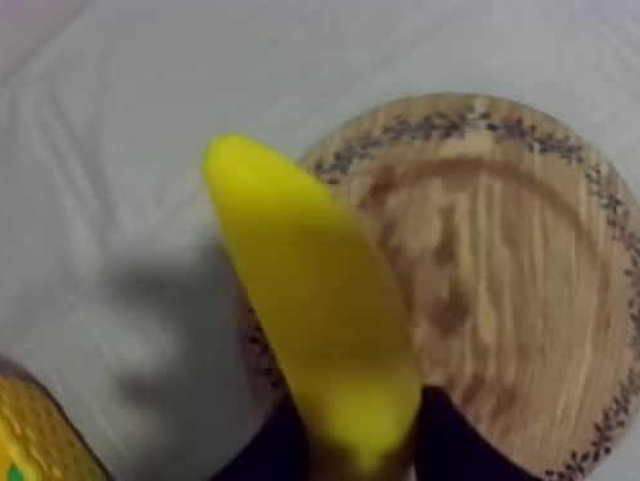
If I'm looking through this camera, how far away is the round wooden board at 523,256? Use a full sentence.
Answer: The scene depth at the round wooden board at 523,256 is 13.1 in.
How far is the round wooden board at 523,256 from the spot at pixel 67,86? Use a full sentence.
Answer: The distance separating the round wooden board at 523,256 and the spot at pixel 67,86 is roughly 16.0 in.
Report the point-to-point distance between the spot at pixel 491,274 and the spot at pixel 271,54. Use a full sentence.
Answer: From the spot at pixel 491,274 to the spot at pixel 271,54 it is 9.3 in.
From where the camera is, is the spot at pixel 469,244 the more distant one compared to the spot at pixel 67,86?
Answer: No
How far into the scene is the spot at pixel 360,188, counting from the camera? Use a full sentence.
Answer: Along the camera's viewing axis, the spot at pixel 360,188 is 13.6 in out.
